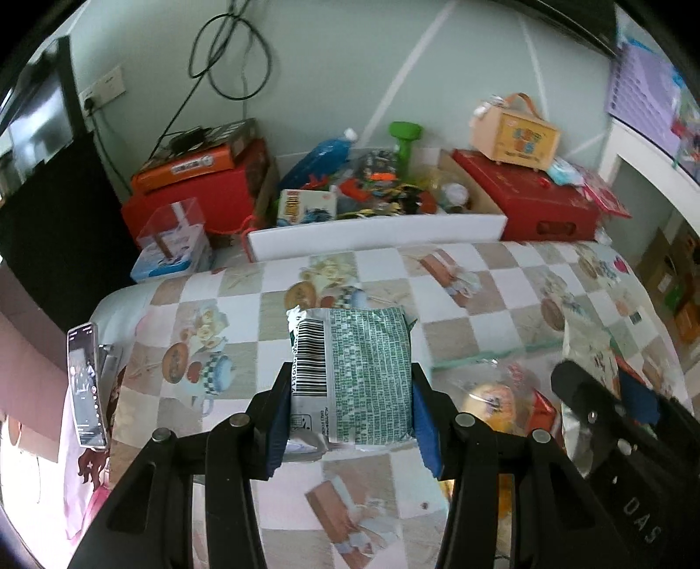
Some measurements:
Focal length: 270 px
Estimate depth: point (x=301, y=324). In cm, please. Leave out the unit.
11
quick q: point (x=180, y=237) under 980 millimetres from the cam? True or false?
True
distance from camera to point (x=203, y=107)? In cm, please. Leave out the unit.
41
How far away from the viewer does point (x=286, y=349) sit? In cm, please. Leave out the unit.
28
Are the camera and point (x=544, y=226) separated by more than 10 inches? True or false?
True
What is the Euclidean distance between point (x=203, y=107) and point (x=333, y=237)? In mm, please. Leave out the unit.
456
